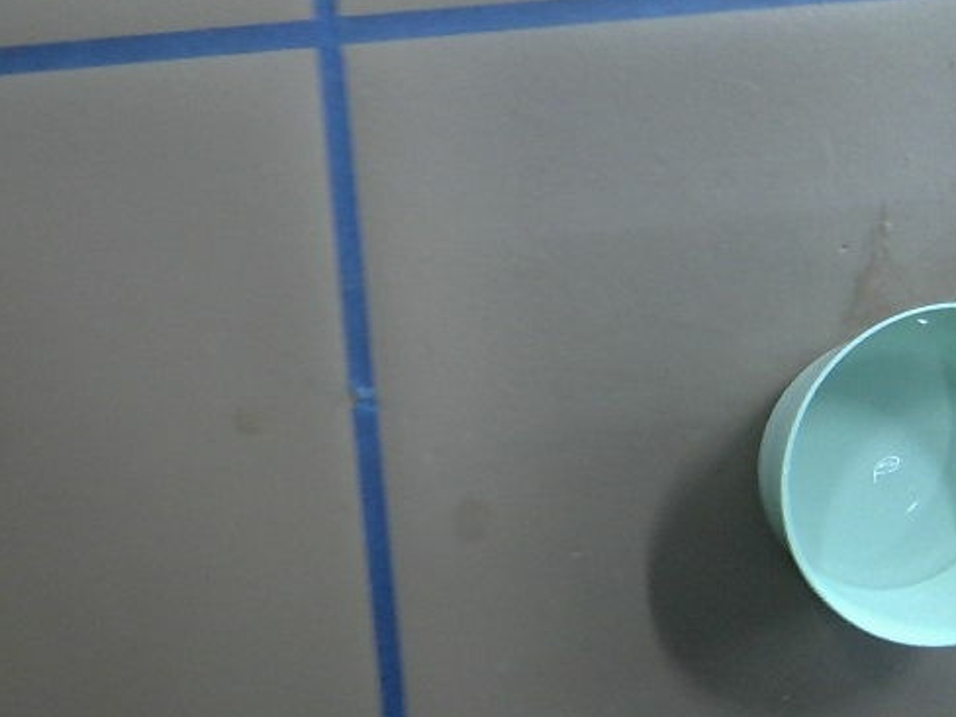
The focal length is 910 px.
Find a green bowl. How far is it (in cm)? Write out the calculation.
Location: (904, 473)
Edge pixels: (894, 316), (894, 641)
Span in the image = 641 - 316 = 325 px
Actual span ≈ 12.0 cm
Depth = focal length × actual span / span in the image = 910 × 12.0 / 325 = 33.6 cm
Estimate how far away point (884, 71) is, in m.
0.340
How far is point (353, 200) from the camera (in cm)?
33.4
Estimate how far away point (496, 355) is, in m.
0.342
